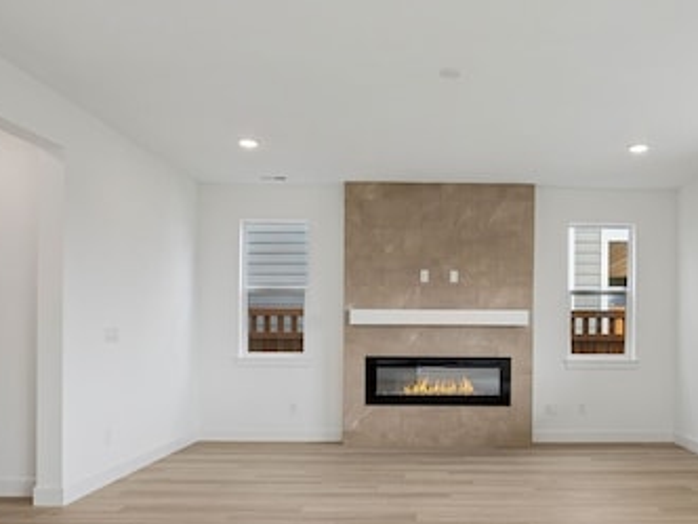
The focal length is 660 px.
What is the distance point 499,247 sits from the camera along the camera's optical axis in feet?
21.1

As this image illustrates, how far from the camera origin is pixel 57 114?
452cm

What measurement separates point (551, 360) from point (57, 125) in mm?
4667

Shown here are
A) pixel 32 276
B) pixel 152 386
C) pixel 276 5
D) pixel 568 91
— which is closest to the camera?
pixel 276 5

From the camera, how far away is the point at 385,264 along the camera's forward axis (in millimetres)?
6563

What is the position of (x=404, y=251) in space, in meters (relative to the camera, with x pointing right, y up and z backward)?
(0.57, 0.09, -6.54)

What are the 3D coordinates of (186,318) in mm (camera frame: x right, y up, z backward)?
(-1531, -572, -6618)

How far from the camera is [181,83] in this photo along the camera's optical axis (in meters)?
4.19

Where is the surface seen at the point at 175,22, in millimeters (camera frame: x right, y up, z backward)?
(-780, 1099, -3359)

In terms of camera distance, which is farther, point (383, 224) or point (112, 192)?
point (383, 224)

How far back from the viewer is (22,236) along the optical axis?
15.5 feet

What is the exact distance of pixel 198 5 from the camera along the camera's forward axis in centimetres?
317

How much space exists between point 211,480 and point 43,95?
2789mm

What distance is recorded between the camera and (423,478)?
4885 mm

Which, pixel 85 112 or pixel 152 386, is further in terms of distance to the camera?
pixel 152 386

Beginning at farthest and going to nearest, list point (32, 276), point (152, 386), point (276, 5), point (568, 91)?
point (152, 386)
point (32, 276)
point (568, 91)
point (276, 5)

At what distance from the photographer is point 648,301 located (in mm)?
6420

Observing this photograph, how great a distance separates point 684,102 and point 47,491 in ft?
15.4

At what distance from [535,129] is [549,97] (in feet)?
2.18

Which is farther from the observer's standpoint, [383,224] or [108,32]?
[383,224]

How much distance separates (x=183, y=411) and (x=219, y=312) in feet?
3.47

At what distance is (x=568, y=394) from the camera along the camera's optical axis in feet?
21.0

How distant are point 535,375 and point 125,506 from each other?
3.94 metres
